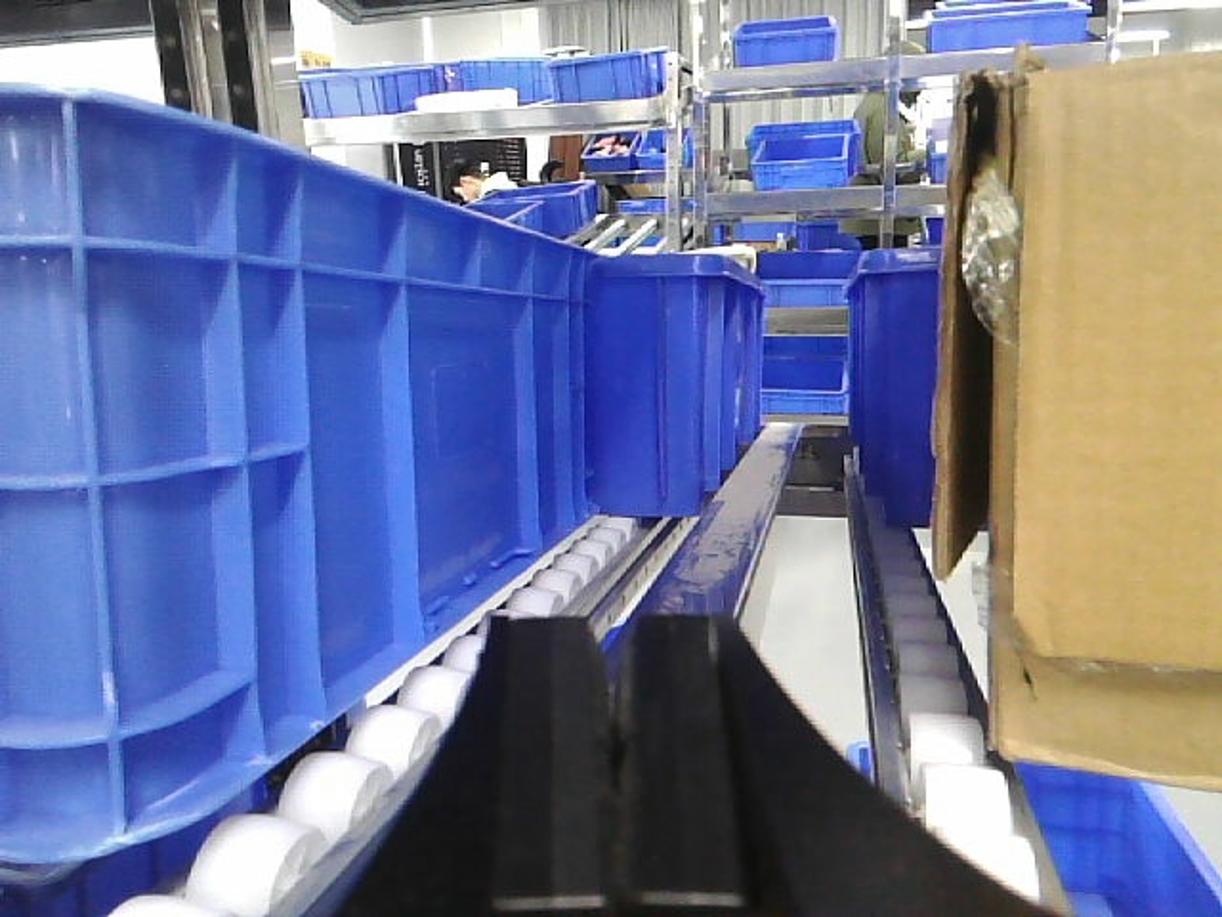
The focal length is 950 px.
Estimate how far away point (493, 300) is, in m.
0.435
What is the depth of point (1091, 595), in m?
0.257
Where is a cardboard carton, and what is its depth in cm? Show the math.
Pixel: (1117, 381)
Opposite edges: (1076, 67), (1076, 767)
Size in the image = 767 − 67 = 700 px
Actual size ≈ 19.0 cm
Depth = focal length × actual size / size in the image = 950 × 19.0 / 700 = 25.8 cm
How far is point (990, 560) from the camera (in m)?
0.290
